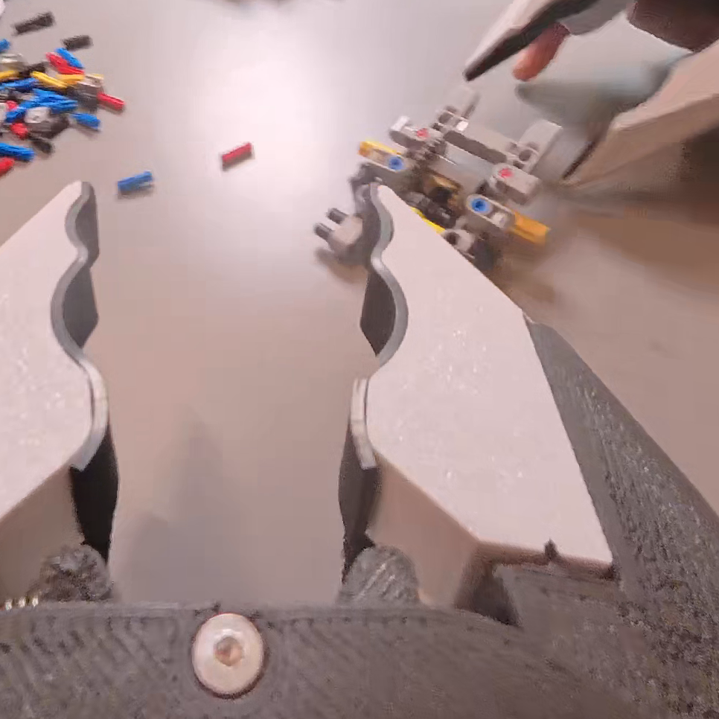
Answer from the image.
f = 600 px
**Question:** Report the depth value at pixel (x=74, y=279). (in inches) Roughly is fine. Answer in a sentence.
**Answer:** The camera sees pixel (x=74, y=279) at a depth of 4 inches.

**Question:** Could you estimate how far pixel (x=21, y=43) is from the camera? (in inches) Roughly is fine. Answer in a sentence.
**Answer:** From where the picture was taken, pixel (x=21, y=43) is about 11 inches away.

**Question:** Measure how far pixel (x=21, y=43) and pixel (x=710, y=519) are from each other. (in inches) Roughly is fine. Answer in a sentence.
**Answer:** Measured point to point, pixel (x=21, y=43) and pixel (x=710, y=519) are 14 inches apart.

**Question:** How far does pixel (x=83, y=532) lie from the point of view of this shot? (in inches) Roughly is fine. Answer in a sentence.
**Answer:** Measured from the camera, pixel (x=83, y=532) is 3 inches away.

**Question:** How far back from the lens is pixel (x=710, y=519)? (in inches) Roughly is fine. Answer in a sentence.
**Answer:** Along the camera's viewing axis, pixel (x=710, y=519) is 3 inches out.

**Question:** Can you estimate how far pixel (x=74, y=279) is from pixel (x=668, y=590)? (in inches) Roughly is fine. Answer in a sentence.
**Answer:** A straight line from pixel (x=668, y=590) to pixel (x=74, y=279) would be 3 inches long.

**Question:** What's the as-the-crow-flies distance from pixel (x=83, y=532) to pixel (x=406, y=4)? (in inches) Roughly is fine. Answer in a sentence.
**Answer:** The straight-line distance between pixel (x=83, y=532) and pixel (x=406, y=4) is 13 inches.

